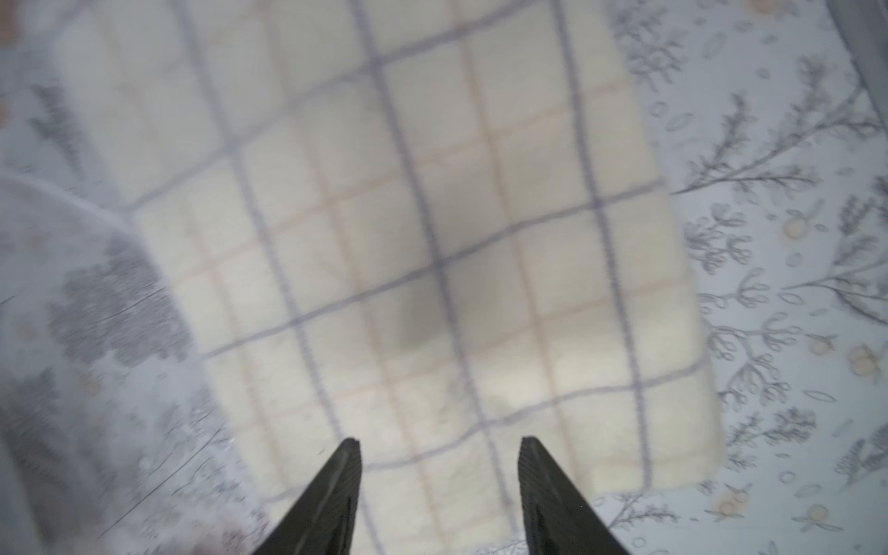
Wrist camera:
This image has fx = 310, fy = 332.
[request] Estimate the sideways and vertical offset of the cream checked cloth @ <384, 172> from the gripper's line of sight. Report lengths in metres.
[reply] left: 0.023, up: 0.067
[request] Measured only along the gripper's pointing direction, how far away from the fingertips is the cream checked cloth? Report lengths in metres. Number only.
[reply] 0.065
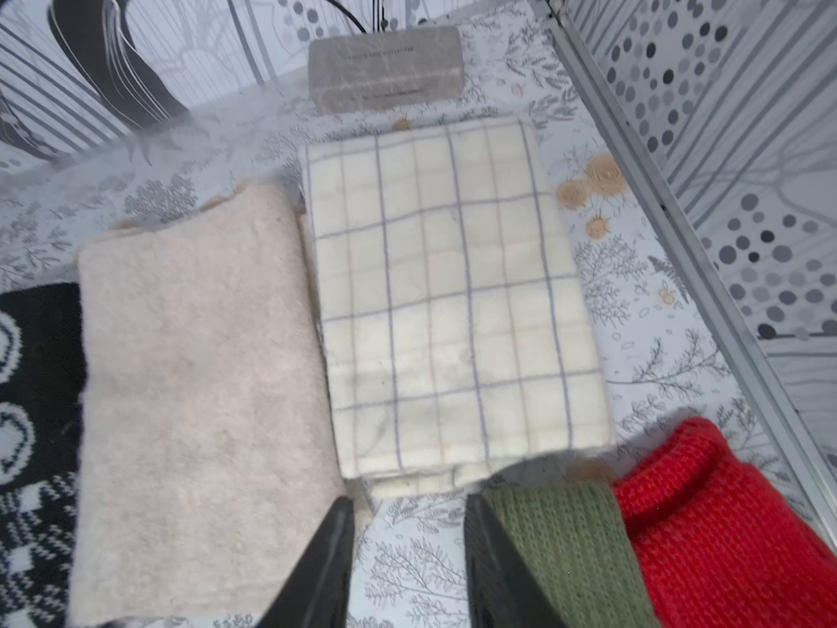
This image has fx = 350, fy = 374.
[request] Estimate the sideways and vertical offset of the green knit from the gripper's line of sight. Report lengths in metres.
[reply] right: 0.100, down: 0.129
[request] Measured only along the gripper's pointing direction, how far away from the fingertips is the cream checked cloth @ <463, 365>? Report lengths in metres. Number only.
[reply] 0.159
